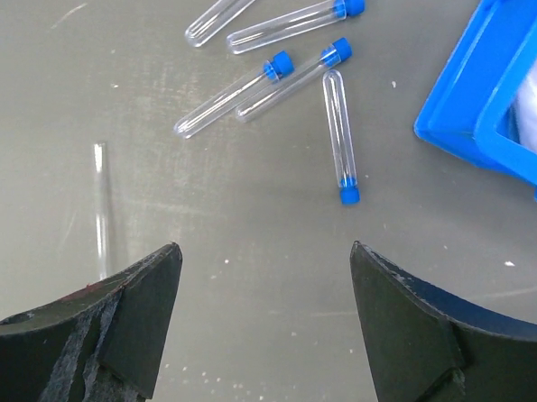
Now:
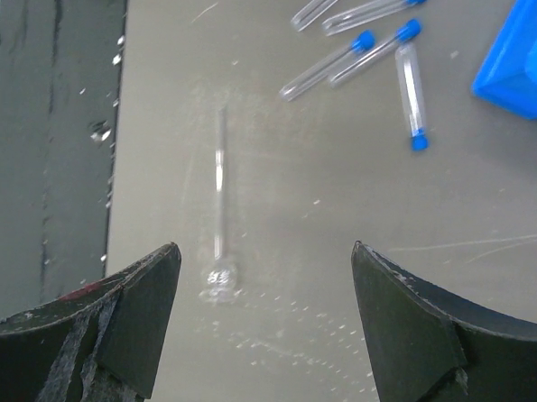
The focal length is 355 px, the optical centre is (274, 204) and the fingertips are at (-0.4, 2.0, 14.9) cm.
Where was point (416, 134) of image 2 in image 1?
[346, 185]
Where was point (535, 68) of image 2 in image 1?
[486, 135]
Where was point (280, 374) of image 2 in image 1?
out of view
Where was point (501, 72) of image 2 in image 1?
[447, 119]
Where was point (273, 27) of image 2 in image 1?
[164, 39]
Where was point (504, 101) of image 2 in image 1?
[452, 147]
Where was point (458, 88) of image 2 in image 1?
[398, 126]
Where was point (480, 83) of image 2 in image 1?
[423, 125]
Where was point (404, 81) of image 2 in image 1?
[332, 118]
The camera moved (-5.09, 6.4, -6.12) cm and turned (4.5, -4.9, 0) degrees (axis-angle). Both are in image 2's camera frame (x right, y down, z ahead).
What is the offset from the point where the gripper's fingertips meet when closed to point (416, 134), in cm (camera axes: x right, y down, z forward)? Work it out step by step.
In image 1: (346, 185)
Lens distortion: small
Corrected for the turn = (346, 185) rotated by (-4.5, 4.9, 0) degrees = (378, 213)
Shift in y = 213 - 134 = 79 px
Pixels from centre = 213 - 204 = 9 px
Depth = (focal length * move down - pixels from centre * move ahead) / shift = (355 * 6.4 - 9 * (-6.12)) / 79 = (2272 - (-55.08)) / 79 = 2327.08 / 79 = 29.5 cm
Right of the camera = (x - centre x) * depth / focal length = (416 - 274) * 29.5 / 355 = 11.8 cm
Down from the camera = (y - centre y) * depth / focal length = (134 - 204) * 29.5 / 355 = -5.8 cm
Offset = (right, down, depth) - fingertips = (11.8, -5.8, 29.5) - (-0.4, 2.0, 14.9) = (12.2, -7.8, 14.6) cm
Between the fingers? no
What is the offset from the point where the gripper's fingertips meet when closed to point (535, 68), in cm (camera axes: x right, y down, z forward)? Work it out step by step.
In image 1: (486, 135)
Lens distortion: small
Corrected for the turn = (486, 135) rotated by (-4.5, 4.9, 0) degrees = (526, 160)
Shift in y = 160 - 68 = 92 px
Pixels from centre = 160 - 204 = -44 px
Depth = (focal length * move down - pixels from centre * move ahead) / shift = (355 * 6.4 - (-44) * (-6.12)) / 92 = (2272 - 269.28) / 92 = 2002.72 / 92 = 21.8 cm
Right of the camera ≈ 16.3 cm
Down from the camera ≈ -8.5 cm
Offset = (right, down, depth) - fingertips = (16.3, -8.5, 21.8) - (-0.4, 2.0, 14.9) = (16.7, -10.5, 6.9) cm
Between the fingers? no
